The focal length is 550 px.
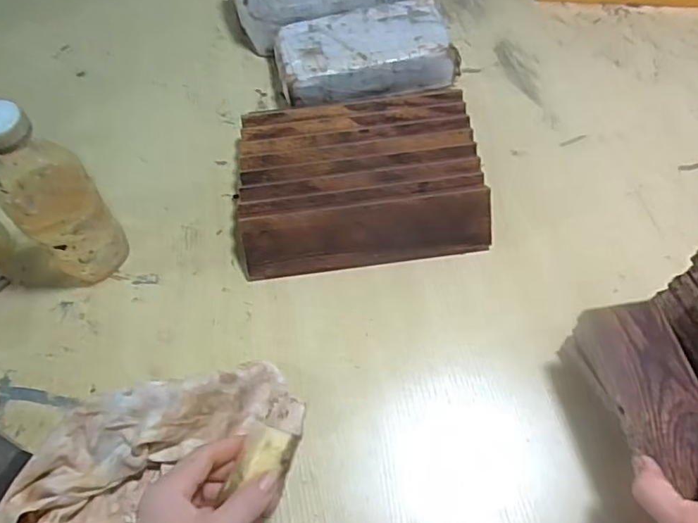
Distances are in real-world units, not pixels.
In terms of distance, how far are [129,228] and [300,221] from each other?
0.626ft

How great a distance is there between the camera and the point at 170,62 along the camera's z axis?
2.394 feet

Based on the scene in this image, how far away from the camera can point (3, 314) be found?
54.0cm

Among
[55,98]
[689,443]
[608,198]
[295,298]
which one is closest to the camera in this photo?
[689,443]

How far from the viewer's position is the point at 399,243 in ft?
1.85

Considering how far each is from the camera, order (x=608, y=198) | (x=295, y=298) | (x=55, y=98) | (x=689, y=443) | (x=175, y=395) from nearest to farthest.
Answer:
1. (x=689, y=443)
2. (x=175, y=395)
3. (x=295, y=298)
4. (x=608, y=198)
5. (x=55, y=98)

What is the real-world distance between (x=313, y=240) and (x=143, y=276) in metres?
0.18

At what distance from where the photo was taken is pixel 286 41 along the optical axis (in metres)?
0.66

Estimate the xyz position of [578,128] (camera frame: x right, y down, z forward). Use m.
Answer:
(0.272, -0.158, 0.657)

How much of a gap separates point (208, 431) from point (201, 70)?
1.577 ft

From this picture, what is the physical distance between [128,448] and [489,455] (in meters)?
0.30

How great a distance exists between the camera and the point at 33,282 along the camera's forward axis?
62.4 cm

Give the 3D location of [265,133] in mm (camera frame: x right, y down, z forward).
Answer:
(-89, -137, 586)

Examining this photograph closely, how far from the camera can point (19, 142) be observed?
410 mm

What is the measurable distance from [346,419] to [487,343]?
6.00 inches

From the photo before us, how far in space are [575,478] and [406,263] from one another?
241 millimetres

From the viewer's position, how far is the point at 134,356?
0.52 metres

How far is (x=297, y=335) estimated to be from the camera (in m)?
0.52

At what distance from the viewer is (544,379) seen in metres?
0.51

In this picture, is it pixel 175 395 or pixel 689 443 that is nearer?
pixel 689 443

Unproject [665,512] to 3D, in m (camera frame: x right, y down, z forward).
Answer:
(0.189, 0.150, 0.337)

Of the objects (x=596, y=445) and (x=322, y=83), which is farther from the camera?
(x=322, y=83)

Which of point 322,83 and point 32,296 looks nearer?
point 32,296
